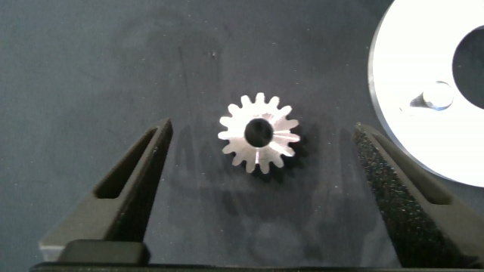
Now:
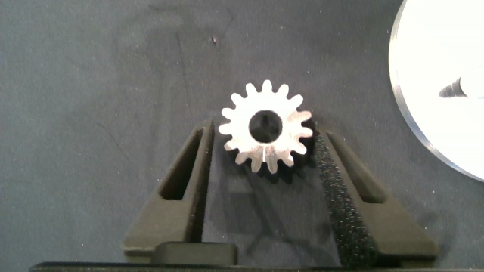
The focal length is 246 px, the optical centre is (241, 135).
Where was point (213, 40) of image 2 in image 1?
[212, 54]
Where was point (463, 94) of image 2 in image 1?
[427, 106]
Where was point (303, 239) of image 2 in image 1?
[293, 232]
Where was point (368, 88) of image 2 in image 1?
[350, 97]
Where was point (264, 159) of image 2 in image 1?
[257, 161]
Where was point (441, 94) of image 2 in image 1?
[411, 105]
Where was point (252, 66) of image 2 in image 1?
[248, 77]
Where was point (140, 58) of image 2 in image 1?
[146, 70]
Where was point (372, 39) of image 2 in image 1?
[353, 54]
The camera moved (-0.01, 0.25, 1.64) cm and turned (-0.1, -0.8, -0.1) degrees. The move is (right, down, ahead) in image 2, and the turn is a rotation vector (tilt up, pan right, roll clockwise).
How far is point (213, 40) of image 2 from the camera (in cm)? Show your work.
Same point in image 1: (212, 54)
Lens distortion: small
With the camera's turn undone = (212, 54) rotated by (0.1, 0.8, 0.1) degrees = (216, 54)
Shift in y = 54 − 40 = 14 px
Pixels from centre = 54 − 135 = -81 px
Depth = (focal length × move down − pixels from centre × move ahead) ÷ shift = (246 × 0.25 − (-81) × 1.64) ÷ 14 = (61.5 − (-132.84)) ÷ 14 = 194.34 ÷ 14 = 13.9 cm
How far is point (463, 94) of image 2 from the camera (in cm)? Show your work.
Same point in image 1: (427, 106)
Lens distortion: small
With the camera's turn undone = (427, 106) rotated by (0.1, 0.8, 0.1) degrees = (433, 106)
Shift in x = 433 − 463 = -30 px
Pixels from centre = 433 − 241 = 192 px
Depth = (focal length × move right − pixels from centre × move ahead) ÷ shift = (246 × (-0.01) − 192 × 1.64) ÷ (-30) = (-2.46 − 314.88) ÷ (-30) = -317.34 ÷ (-30) = 10.6 cm
